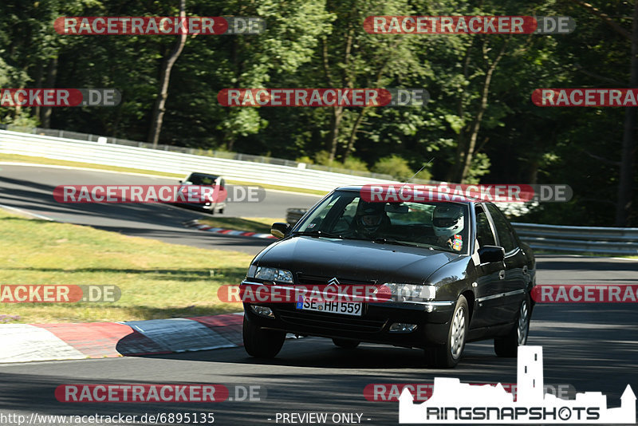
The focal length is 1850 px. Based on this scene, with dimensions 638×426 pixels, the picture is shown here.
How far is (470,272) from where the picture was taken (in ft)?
54.0

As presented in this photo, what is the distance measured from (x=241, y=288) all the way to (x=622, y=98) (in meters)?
46.2

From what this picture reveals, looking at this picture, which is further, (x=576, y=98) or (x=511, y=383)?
(x=576, y=98)

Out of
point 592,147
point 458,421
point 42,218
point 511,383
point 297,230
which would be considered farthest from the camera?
point 592,147

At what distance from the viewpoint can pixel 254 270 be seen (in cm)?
1583

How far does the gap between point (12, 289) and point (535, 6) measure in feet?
147

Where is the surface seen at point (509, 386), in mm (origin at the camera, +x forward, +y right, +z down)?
(14094, 1447, 1320)

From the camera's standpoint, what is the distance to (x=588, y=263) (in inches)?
1674

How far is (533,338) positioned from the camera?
21.9 m

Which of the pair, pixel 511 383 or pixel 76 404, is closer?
pixel 76 404

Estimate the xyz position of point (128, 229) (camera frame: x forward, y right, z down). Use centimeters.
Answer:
(4444, -456, 39)

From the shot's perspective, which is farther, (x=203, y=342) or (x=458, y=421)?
(x=203, y=342)

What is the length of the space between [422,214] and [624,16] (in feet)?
148

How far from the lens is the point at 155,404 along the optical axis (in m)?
12.0

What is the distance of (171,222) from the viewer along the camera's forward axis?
50875mm

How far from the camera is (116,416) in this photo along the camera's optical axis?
11.1 m

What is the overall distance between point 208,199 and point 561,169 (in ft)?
45.9

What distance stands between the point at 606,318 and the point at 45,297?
8146 mm

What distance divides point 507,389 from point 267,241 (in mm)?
33007

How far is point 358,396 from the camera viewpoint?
512 inches

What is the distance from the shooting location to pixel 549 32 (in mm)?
65750

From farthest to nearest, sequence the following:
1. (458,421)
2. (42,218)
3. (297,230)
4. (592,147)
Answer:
(592,147), (42,218), (297,230), (458,421)

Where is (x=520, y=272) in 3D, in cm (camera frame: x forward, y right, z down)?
(1930, 210, 62)
